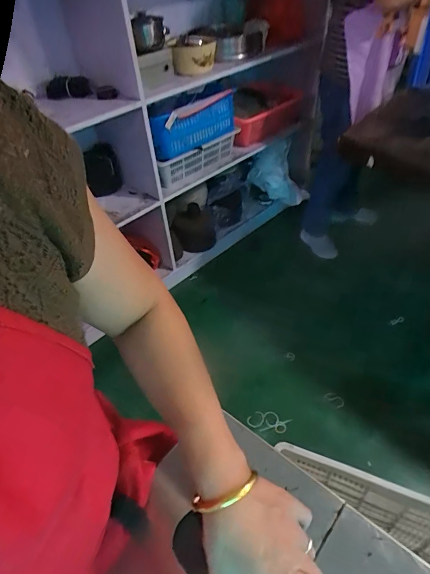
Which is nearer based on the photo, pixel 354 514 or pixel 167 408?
pixel 167 408

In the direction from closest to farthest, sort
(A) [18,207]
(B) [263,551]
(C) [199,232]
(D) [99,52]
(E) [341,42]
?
(A) [18,207]
(B) [263,551]
(D) [99,52]
(E) [341,42]
(C) [199,232]

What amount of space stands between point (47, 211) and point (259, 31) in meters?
1.717

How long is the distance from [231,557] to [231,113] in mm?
1762

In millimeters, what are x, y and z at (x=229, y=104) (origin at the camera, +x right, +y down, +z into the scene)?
(64, -828, 1685)

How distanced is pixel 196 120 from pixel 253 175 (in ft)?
2.212

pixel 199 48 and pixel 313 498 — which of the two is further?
pixel 199 48

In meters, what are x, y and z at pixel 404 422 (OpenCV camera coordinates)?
(0.728, 0.521, 1.428)

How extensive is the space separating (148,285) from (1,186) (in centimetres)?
19.6

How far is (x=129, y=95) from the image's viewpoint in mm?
1350

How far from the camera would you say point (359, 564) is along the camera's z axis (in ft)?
1.275

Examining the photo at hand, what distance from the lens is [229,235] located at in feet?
7.043

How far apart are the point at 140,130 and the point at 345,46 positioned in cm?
98.5

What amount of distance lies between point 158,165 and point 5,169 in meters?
1.483

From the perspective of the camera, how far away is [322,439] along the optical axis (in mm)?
1295

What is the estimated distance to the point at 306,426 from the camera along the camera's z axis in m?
1.332

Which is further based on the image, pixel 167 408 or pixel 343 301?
pixel 343 301

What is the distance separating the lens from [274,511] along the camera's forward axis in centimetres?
33.3

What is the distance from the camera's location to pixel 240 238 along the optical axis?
2.262 m

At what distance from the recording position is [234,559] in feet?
1.033

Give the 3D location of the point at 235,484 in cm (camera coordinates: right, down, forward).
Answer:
(1.8, 17.5, 33.0)

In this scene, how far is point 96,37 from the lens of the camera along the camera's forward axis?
129.2cm

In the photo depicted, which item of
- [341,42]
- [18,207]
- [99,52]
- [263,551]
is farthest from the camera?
[341,42]
